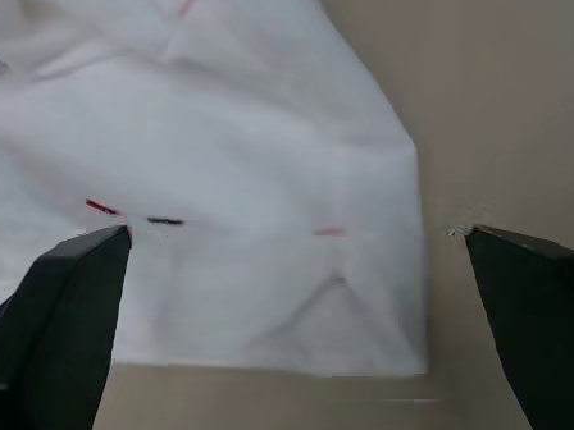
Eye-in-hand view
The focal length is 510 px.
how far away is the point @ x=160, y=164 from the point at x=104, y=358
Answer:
4.0 in.
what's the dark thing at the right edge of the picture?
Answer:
a gripper finger
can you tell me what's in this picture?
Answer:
a wrinkled white cloth with a few short red and black marks lies on a plain beige-brown surface, with two dark gripper fingers at the sides.
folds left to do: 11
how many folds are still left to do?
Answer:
11 folds
